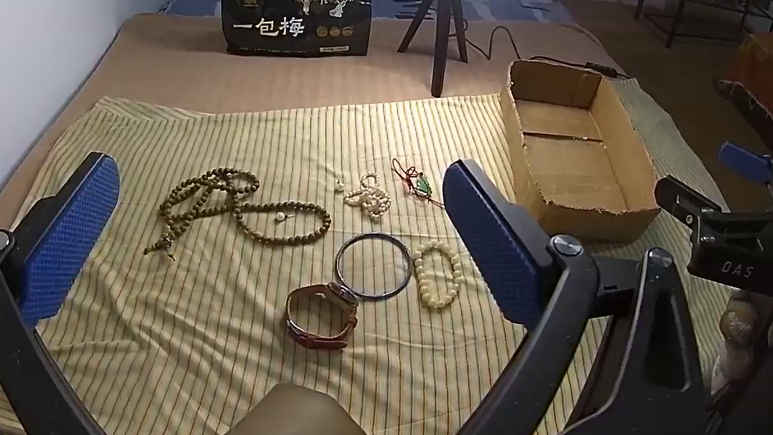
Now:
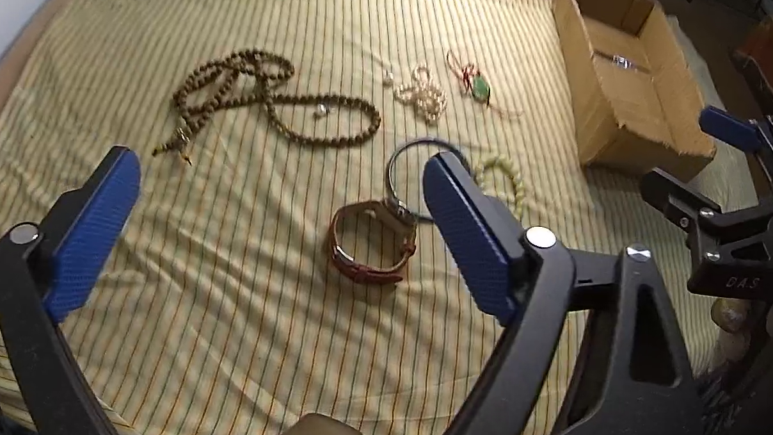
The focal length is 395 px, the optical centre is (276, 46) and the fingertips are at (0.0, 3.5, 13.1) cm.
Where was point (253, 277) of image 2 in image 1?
[224, 345]
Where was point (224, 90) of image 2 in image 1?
[201, 203]
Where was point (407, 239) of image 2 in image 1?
[350, 314]
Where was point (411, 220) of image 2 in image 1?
[352, 299]
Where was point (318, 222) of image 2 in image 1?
[277, 303]
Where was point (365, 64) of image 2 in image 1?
[319, 175]
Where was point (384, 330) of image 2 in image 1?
[333, 386]
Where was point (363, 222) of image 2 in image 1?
[315, 302]
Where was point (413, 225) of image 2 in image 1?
[355, 303]
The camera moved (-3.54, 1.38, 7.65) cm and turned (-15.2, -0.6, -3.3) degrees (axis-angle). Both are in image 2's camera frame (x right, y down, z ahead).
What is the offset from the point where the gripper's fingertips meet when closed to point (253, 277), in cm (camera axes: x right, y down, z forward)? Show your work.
In image 1: (224, 345)
Lens distortion: too large to triangulate
Depth by eye ≈ 22.2 cm
Right of the camera ≈ -1.5 cm
Down from the camera ≈ 14.8 cm
Offset = (right, down, depth) − fingertips = (-1.5, 14.8, 22.2) − (0.0, 3.5, 13.1) = (-1.5, 11.3, 9.1) cm
Between the fingers? no
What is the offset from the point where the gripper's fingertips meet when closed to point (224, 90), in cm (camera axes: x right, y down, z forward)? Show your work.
In image 1: (201, 203)
Lens distortion: too large to triangulate
Depth by eye ≈ 32.2 cm
Right of the camera = (x − centre x) × depth / focal length = (224 − 276) × 32.2 / 395 = -4.2 cm
Down from the camera = (y − centre y) × depth / focal length = (90 − 46) × 32.2 / 395 = 3.6 cm
Offset = (right, down, depth) − fingertips = (-4.2, 3.6, 32.2) − (0.0, 3.5, 13.1) = (-4.2, 0.1, 19.1) cm
Between the fingers? no
